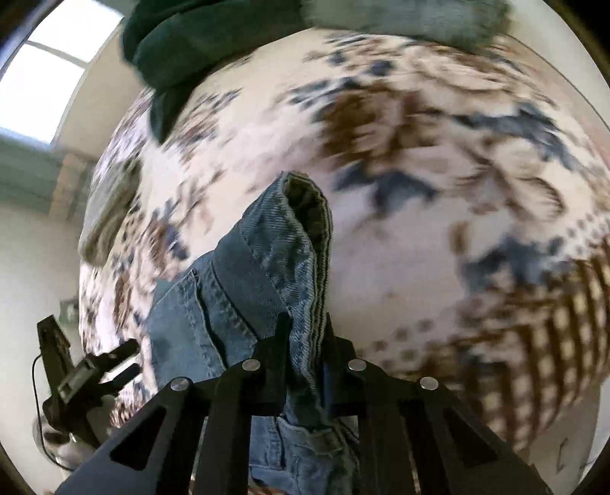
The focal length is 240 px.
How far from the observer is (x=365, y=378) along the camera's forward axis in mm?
70

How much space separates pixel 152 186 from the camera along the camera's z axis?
419mm

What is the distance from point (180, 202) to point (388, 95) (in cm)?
34.1

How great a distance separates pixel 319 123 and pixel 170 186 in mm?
298

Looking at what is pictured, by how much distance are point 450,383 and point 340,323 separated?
0.353 ft

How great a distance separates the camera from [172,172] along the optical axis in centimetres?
38.1

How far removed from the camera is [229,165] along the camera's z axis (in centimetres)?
29.4

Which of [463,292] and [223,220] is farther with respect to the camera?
[223,220]

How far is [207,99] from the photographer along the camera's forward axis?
1.333 feet

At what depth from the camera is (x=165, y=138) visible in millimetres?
453

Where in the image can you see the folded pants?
[275,259]

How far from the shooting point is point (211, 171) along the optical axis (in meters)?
0.313

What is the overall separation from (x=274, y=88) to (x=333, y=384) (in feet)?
1.330

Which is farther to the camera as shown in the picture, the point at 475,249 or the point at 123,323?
the point at 123,323

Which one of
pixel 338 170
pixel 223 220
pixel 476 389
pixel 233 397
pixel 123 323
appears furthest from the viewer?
pixel 123 323

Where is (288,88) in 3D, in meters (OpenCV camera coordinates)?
(-0.022, -0.263, 0.293)

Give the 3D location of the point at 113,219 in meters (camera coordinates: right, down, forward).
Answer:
(-0.490, -0.100, 0.456)

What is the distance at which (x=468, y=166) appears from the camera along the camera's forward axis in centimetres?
15.7
